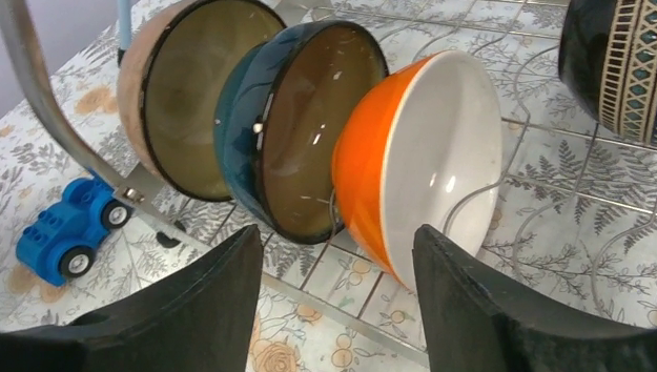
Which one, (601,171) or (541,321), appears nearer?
(541,321)

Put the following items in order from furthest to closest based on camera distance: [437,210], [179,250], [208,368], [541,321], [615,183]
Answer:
[179,250] → [615,183] → [437,210] → [208,368] → [541,321]

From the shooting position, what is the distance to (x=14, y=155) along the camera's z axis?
51.1 centimetres

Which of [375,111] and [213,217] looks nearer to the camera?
[375,111]

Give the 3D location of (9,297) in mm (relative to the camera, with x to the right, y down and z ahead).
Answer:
(-267, 94, 385)

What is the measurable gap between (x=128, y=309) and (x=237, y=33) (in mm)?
236

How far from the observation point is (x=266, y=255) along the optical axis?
335 mm

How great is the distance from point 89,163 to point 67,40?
17.28 inches

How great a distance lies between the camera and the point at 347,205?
205 mm

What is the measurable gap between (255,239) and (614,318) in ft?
0.700

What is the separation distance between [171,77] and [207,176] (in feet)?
0.204

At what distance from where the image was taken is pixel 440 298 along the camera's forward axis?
0.109 metres

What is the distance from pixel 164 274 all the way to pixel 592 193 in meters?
0.310

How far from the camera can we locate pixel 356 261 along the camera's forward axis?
1.018 ft

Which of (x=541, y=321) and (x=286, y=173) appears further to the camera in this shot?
(x=286, y=173)

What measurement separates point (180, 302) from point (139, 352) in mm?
23

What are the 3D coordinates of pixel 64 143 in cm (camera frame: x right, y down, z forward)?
(-15.9, -2.6, 27.6)

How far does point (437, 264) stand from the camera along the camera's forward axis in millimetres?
112

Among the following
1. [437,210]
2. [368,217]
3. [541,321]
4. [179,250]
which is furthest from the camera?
[179,250]

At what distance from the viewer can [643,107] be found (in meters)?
0.210

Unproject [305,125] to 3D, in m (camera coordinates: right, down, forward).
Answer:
(-0.015, -0.039, 0.293)

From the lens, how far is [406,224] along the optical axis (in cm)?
23.2

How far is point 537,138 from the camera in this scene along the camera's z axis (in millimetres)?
325
